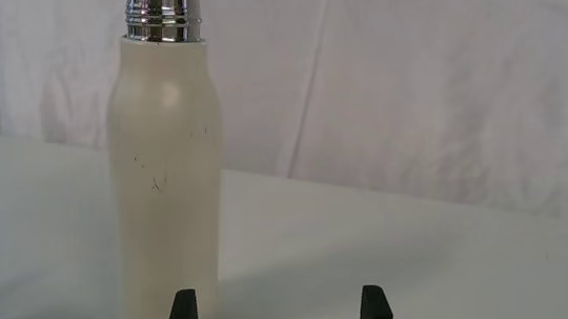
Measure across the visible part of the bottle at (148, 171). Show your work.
Real size ≈ 6.4 cm
Opposite edges: (110, 171), (220, 171)
Size in pixels = 220 - 110 = 110 px
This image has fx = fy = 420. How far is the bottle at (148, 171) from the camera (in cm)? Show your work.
Depth = focal length · real size / size in pixels = 420 · 6.4 / 110 = 24.4 cm
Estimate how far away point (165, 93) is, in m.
0.22
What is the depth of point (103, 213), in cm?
45.8
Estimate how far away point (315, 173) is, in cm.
61.4
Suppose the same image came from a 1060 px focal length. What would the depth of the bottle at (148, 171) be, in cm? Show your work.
Depth = focal length · real size / size in pixels = 1060 · 6.4 / 110 = 61.7 cm
